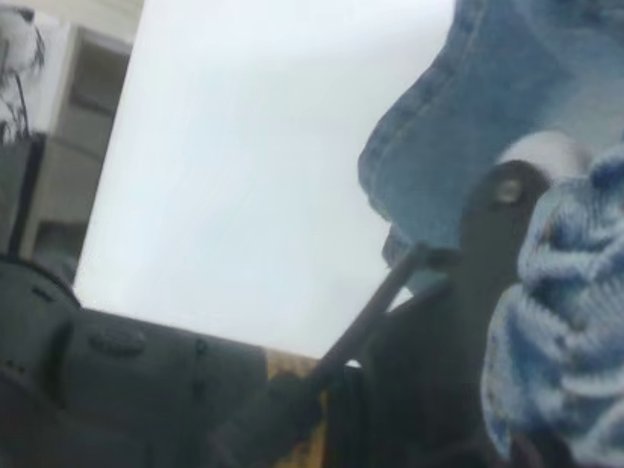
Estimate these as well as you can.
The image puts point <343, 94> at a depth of 56.0 centimetres.
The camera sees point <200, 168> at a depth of 72.3 centimetres.
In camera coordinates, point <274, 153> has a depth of 62.0 centimetres.
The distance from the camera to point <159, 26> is 86.0 centimetres.
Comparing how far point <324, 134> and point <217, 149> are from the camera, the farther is point <217, 149>.
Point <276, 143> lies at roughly 62.1 centimetres from the camera.
